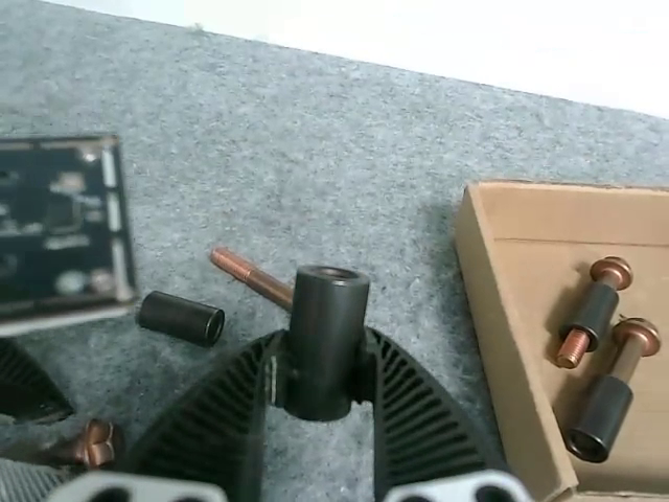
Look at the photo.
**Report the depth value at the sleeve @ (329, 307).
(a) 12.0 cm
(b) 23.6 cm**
(a)

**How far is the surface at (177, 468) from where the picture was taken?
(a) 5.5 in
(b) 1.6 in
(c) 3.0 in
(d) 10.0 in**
(c)

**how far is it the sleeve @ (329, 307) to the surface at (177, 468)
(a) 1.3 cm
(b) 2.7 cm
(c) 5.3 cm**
(c)

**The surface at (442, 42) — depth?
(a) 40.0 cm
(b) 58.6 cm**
(a)

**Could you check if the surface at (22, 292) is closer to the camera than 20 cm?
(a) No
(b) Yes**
(b)

